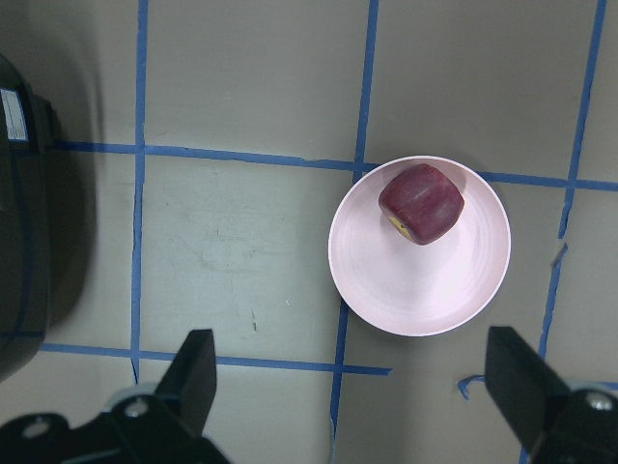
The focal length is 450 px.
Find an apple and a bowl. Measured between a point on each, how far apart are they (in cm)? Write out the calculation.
Apple: at (421, 202), depth ≈ 42.8 cm
Bowl: at (410, 289), depth ≈ 51.6 cm
Difference across the image ≈ 9.4 cm
Depth difference = 51.6 - 42.8 = 8.8 cm
Distance = √(difference across the image² + depth difference²) = √(9.4² + 8.8²) = 12.9 cm
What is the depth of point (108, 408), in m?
0.10
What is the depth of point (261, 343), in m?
0.53
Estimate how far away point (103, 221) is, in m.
0.50
